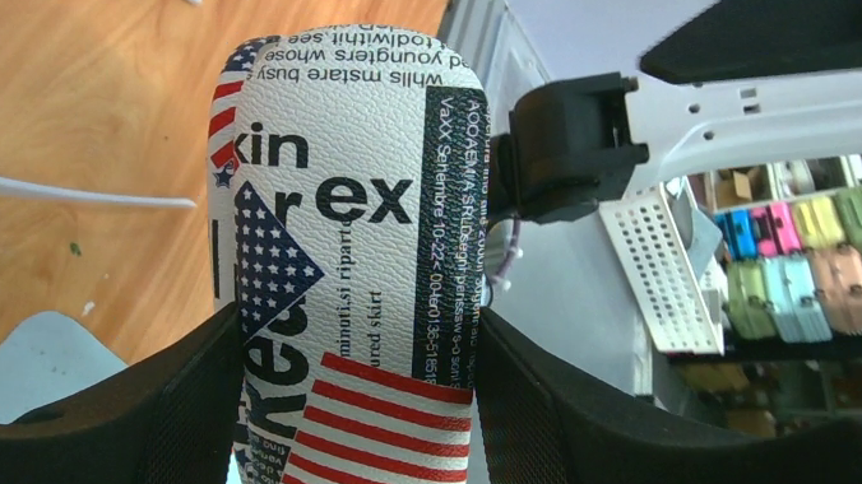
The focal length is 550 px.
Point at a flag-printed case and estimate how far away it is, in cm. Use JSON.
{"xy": [348, 129], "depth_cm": 11.6}
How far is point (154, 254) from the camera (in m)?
0.258
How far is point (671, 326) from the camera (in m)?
0.796
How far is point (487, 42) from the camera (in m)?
0.583
